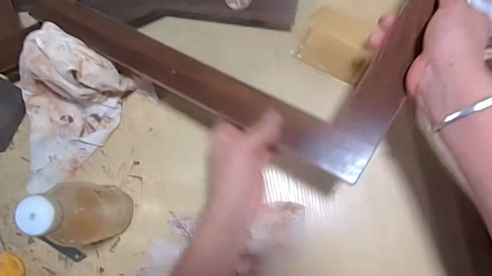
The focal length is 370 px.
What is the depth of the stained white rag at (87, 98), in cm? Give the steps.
Edge pixels: (46, 22), (46, 191)
Actual span ≈ 22.7 cm
Span in the image = 191 − 22 = 169 px
Distance from the camera = focal length × actual span ÷ span in the image = 370 × 22.7 ÷ 169 = 49.7 cm
